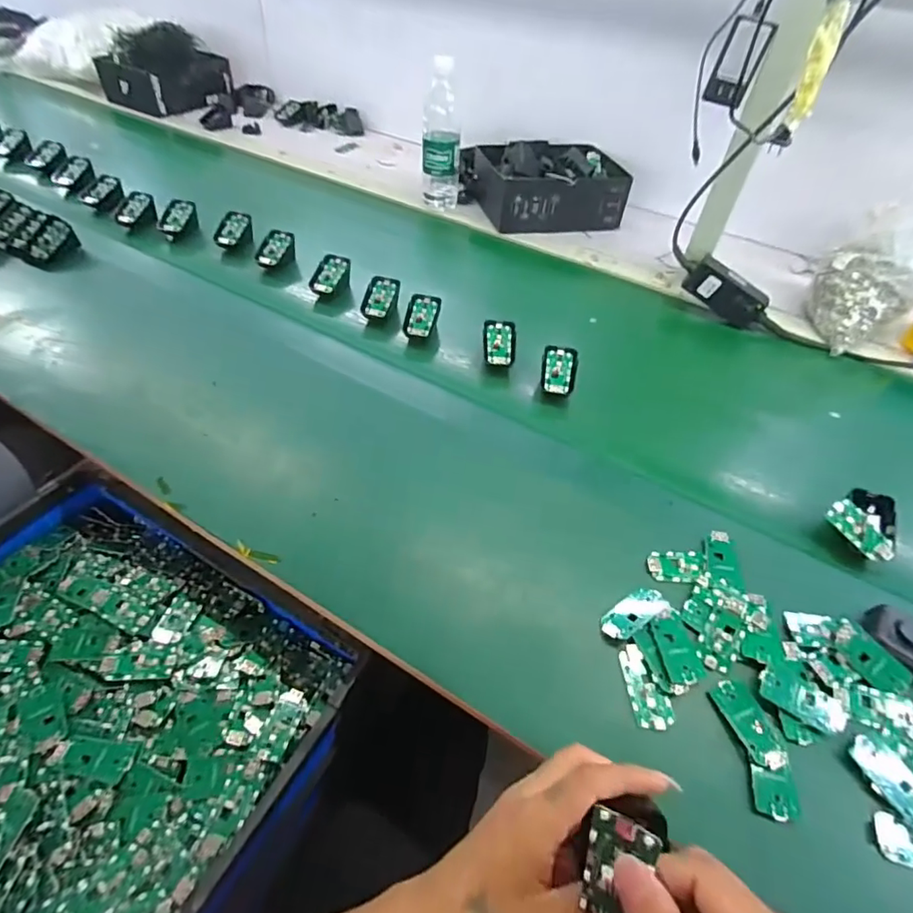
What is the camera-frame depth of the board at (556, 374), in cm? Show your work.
Opposite edges: (559, 346), (559, 396)
Physical size parallel to the image plane ≈ 6.3 cm
Size in pixels = 396 − 346 = 50 px
Focal length ≈ 510 px
Depth = focal length × physical size ÷ size in pixels = 510 × 6.3 ÷ 50 = 64.3 cm
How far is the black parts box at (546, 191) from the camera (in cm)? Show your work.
Opposite edges: (474, 187), (631, 187)
Physical size parallel to the image plane ≈ 29.0 cm
Size in pixels = 631 − 474 = 157 px
Depth = focal length × physical size ÷ size in pixels = 510 × 29.0 ÷ 157 = 94.2 cm
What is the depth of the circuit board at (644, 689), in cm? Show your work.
Opposite edges: (629, 643), (660, 731)
Physical size parallel to the image plane ≈ 7.7 cm
Size in pixels = √((660 − 629)² + (731 − 643)²) = 93 px
Depth = focal length × physical size ÷ size in pixels = 510 × 7.7 ÷ 93 = 42.2 cm
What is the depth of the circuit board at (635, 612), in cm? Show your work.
Opposite edges: (602, 634), (661, 595)
Physical size parallel to the image plane ≈ 6.3 cm
Size in pixels = √((661 − 602)² + (634 − 595)²) = 71 px
Depth = focal length × physical size ÷ size in pixels = 510 × 6.3 ÷ 71 = 45.3 cm
